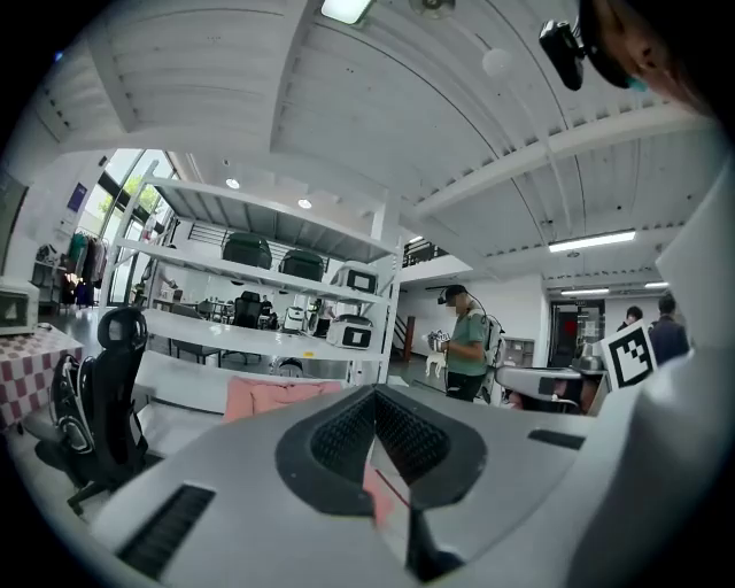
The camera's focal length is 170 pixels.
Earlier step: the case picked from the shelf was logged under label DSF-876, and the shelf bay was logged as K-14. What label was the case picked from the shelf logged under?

DSF-876

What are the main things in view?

A gripper, metal shelves with cases on them, an office chair, a checked tablecloth, pink fabric, a clothes rack and several people.

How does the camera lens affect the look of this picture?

It is a wide fisheye view, with curved lines and dark rounded corners.

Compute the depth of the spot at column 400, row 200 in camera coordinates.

2.29 meters

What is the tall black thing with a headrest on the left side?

An office chair

